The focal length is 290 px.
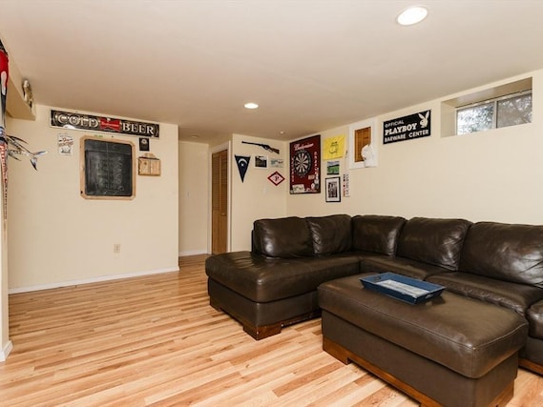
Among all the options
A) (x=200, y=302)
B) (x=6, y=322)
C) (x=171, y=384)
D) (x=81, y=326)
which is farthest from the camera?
(x=200, y=302)

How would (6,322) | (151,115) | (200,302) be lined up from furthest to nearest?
(151,115)
(200,302)
(6,322)

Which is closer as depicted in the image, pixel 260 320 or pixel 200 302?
pixel 260 320

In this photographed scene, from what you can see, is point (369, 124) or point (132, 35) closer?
point (132, 35)

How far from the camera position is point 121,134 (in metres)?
3.90

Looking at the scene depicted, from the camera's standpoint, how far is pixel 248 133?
4.84 meters

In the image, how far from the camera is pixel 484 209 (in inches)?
111

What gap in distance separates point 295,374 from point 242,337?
60 centimetres

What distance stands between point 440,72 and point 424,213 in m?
1.53

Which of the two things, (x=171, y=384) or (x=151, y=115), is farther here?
(x=151, y=115)

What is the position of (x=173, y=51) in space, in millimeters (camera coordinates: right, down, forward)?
(-728, -1126, 2132)

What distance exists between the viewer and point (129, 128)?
12.9 ft

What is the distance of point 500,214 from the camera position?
2.71 meters

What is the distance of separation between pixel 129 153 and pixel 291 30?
2.98 metres

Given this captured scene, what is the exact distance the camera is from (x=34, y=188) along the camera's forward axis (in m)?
3.41

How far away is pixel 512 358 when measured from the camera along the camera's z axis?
147cm

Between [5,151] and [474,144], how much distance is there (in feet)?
13.0

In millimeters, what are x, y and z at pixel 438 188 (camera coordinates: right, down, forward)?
(1865, -171, 3177)

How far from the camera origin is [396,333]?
4.94 feet

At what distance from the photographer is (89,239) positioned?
147 inches

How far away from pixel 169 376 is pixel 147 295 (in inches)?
64.4

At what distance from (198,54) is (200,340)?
2184 millimetres

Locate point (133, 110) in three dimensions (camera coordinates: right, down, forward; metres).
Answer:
(-1.70, -1.15, 3.54)
